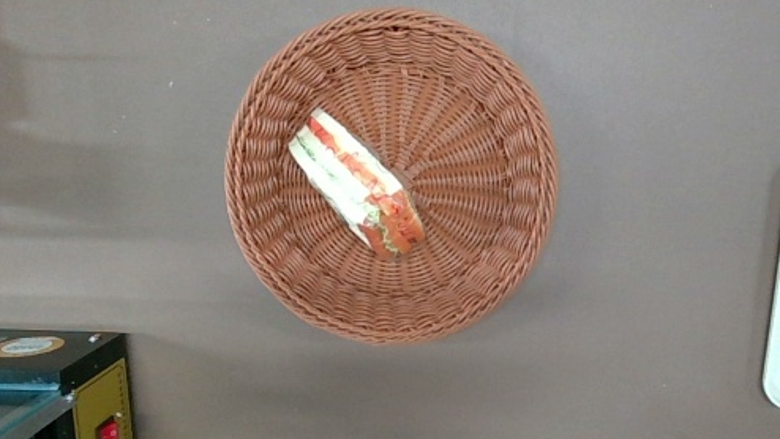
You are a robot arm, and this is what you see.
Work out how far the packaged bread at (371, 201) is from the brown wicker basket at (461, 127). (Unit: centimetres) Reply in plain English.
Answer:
15.1 centimeters or so.
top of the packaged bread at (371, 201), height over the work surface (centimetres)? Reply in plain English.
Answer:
Its top is 13.1 centimeters up.
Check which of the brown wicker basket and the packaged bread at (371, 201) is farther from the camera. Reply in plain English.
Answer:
The farther one is the brown wicker basket.
